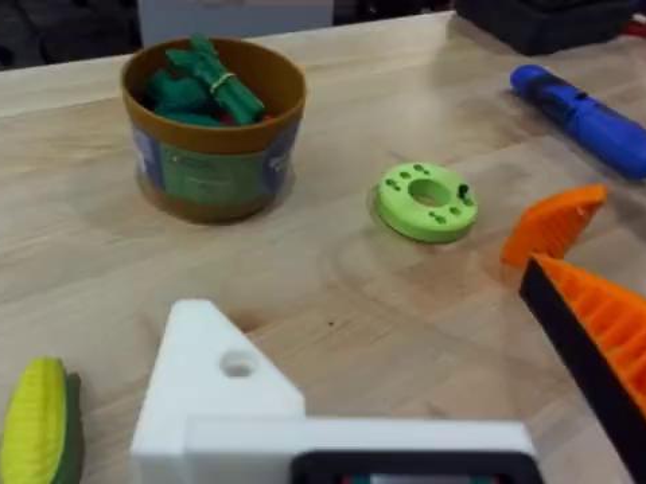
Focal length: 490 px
Who's farther from the camera here, pixel (271,151) or pixel (124,132)?
Pixel (124,132).
Who's farther from the camera here, pixel (594,144) or pixel (395,382)?
Pixel (594,144).
Where along the depth axis is pixel (18,88), counting from the camera, in cm?
49.4 centimetres.
Report the depth value at pixel (594,149). In cm, please.
54.7 centimetres.
